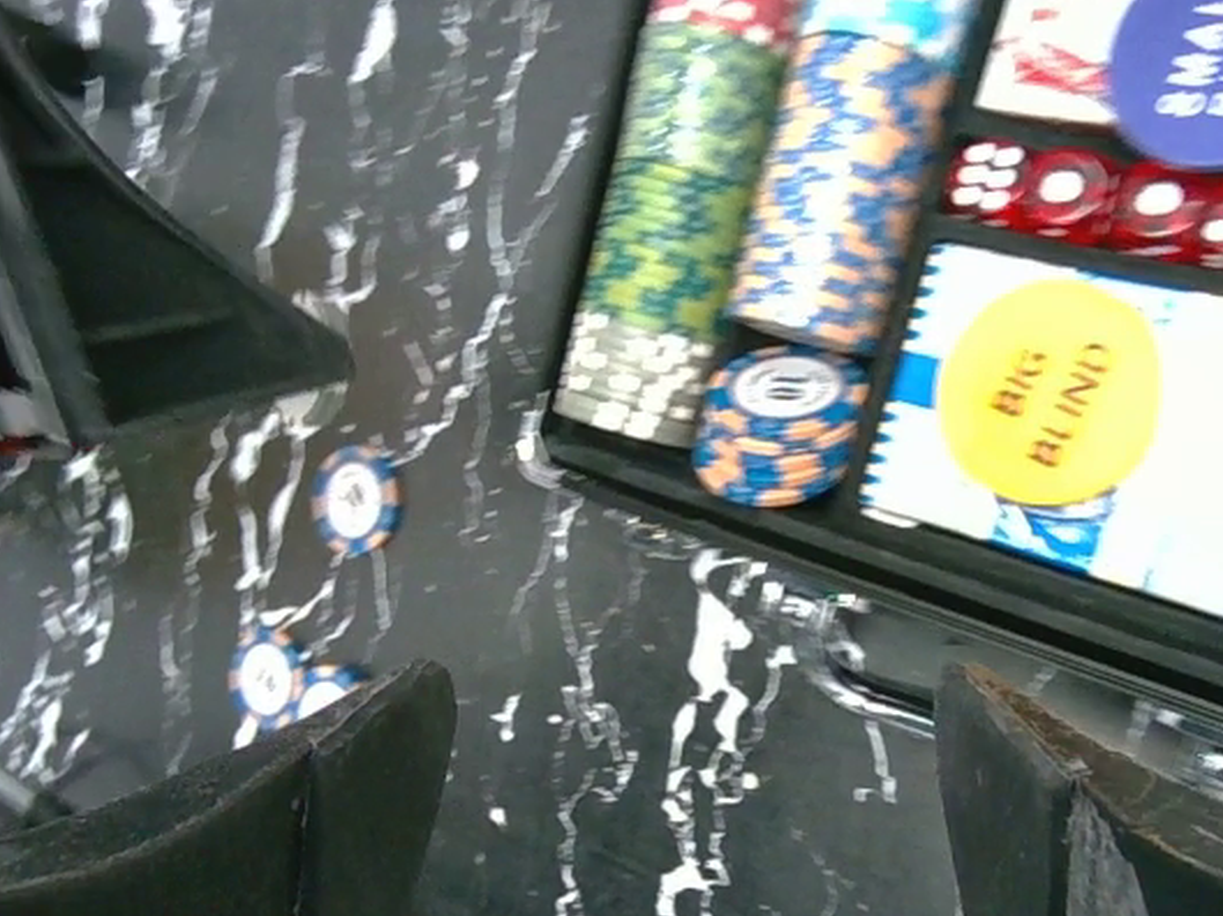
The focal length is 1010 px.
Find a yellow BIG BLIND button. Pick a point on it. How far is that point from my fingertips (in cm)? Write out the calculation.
Where the fingertips would meet: at (686, 682), depth ≈ 14.9 cm
Yellow BIG BLIND button: at (1046, 385), depth ≈ 21.7 cm
Ahead = object depth - fingertip depth = 21.7 - 14.9 = 6.8 cm
Right of the fingertips ≈ 7.4 cm
Down from the fingertips ≈ -5.6 cm
Distance = √(ahead² + right² + down²) = √(6.8² + 7.4² + (-5.6)²) = 11.5 cm
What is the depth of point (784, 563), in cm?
25.0
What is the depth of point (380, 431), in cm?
36.2
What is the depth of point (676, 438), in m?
0.265
